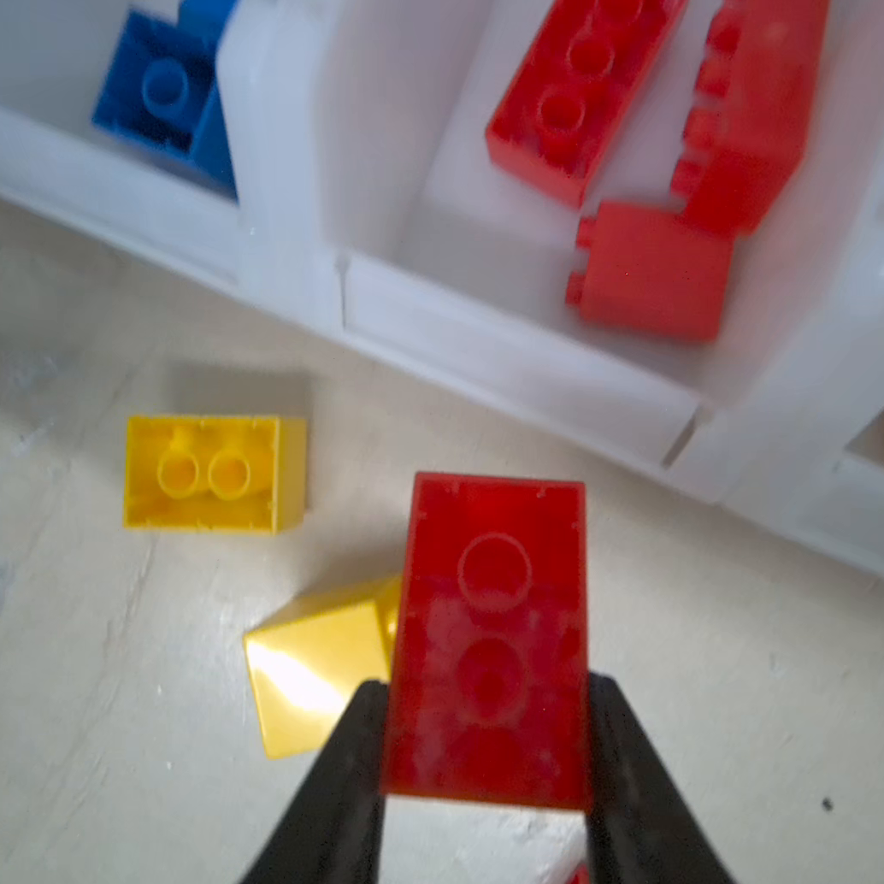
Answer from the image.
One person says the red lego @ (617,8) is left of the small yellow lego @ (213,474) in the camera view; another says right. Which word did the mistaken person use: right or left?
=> left
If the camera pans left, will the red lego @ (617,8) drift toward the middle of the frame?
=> no
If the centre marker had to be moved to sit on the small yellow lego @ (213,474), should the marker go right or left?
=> left
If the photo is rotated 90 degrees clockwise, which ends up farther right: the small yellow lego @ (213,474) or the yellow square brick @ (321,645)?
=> the small yellow lego
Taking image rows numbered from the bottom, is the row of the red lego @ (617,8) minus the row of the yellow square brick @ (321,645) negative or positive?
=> positive
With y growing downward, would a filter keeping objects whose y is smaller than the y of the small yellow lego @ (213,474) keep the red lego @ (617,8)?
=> yes
